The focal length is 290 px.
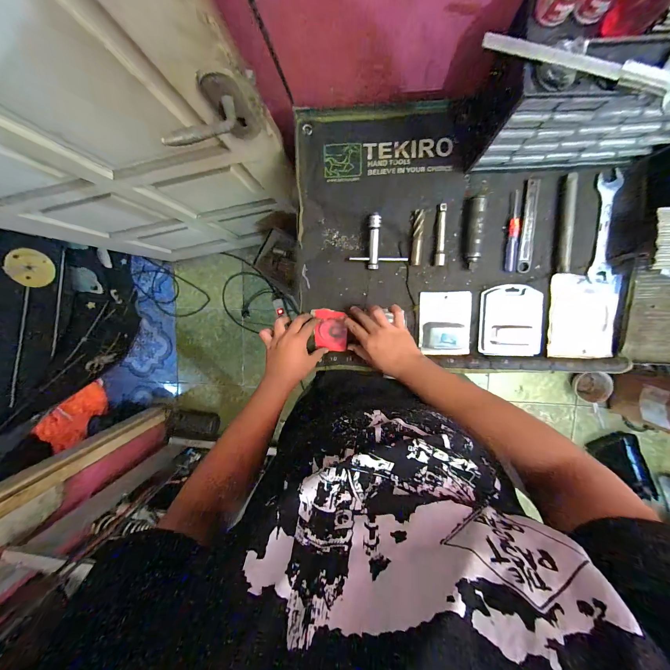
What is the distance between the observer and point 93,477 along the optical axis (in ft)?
3.473

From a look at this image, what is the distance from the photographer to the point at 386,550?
21.4cm

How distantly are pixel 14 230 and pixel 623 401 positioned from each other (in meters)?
2.378

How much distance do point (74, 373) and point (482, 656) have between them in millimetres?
1591

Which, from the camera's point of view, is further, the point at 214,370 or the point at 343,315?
the point at 214,370

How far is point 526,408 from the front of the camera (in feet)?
4.331

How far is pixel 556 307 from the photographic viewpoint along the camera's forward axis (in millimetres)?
556

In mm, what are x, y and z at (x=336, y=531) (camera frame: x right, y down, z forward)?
(1, 156, 226)

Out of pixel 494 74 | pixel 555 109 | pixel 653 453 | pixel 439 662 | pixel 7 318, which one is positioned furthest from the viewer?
pixel 653 453

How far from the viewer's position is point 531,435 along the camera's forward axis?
0.329 m

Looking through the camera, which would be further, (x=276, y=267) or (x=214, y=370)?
(x=214, y=370)

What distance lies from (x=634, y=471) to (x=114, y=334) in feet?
8.023

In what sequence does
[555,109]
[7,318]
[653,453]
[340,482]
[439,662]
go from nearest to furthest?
[439,662]
[340,482]
[555,109]
[7,318]
[653,453]

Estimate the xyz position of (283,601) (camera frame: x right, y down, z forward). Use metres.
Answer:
(-0.033, 0.170, 0.182)

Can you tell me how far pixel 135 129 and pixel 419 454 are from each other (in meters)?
0.702

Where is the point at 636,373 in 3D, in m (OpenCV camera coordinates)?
(1.218, 0.155, 1.154)

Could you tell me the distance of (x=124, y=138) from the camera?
1.716ft

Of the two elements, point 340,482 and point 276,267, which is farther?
point 276,267

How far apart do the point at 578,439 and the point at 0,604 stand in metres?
2.043

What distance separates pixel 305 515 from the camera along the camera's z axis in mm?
234

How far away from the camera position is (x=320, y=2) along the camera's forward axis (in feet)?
1.477

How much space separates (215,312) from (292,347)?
3.367ft

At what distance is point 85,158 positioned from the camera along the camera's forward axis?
21.31 inches
